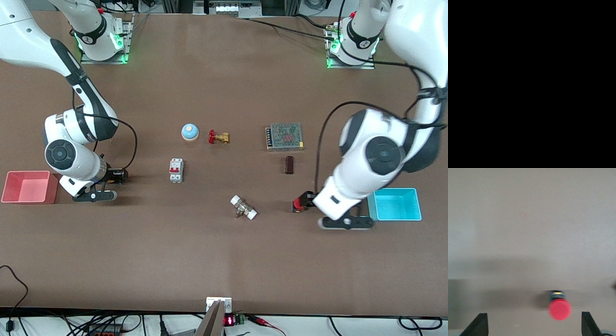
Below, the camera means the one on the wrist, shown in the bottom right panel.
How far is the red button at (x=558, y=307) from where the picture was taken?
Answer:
Approx. 11.6 in.
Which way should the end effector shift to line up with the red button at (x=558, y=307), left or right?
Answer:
Right.
